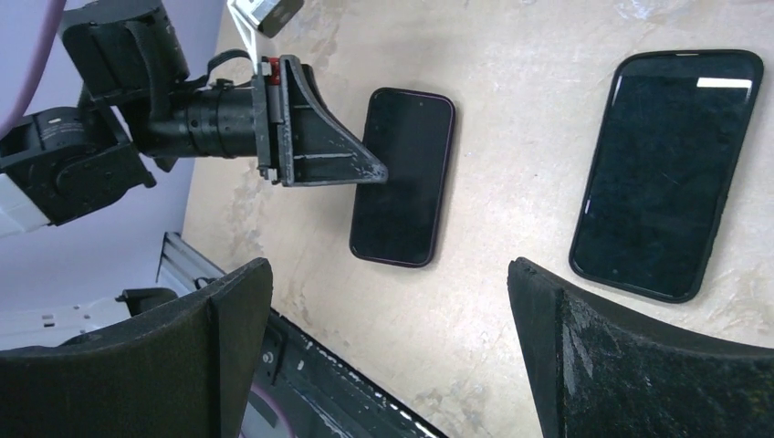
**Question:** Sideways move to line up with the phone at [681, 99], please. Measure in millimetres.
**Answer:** 175 mm to the right.

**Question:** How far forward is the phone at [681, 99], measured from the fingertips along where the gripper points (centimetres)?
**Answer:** 12.6 cm.

